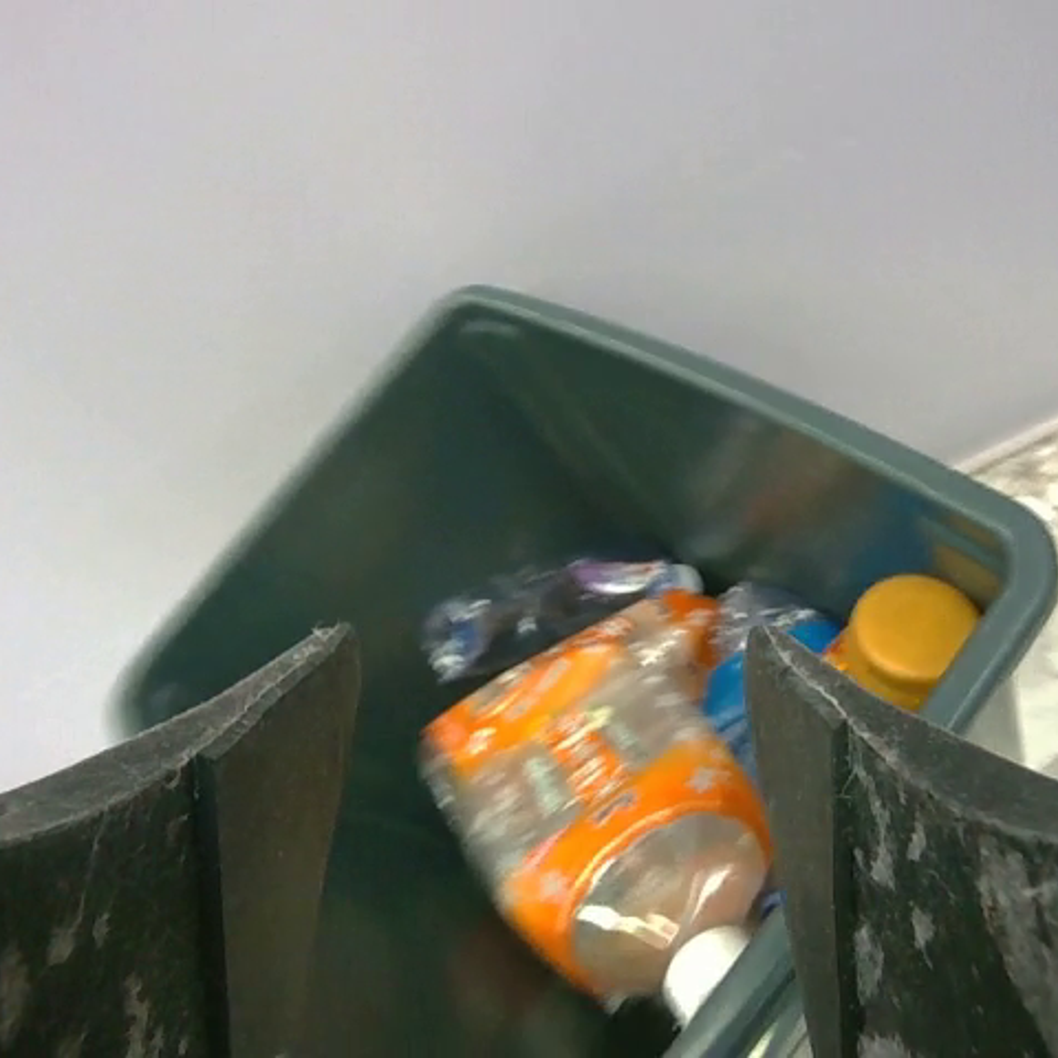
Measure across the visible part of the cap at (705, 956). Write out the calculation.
Actual size ≈ 3.2 cm
Edge pixels: (668, 1005), (729, 926)
Apparent size = √((729 − 668)² + (1005 − 926)²) = 100 px
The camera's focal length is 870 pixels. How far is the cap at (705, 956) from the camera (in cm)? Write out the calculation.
Depth = focal length × actual size ÷ apparent size = 870 × 3.2 ÷ 100 = 27.8 cm
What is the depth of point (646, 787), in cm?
31.6
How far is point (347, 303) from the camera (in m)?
0.449
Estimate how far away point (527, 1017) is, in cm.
40.2
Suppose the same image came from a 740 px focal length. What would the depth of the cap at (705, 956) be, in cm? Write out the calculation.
Depth = focal length × actual size ÷ apparent size = 740 × 3.2 ÷ 100 = 23.7 cm
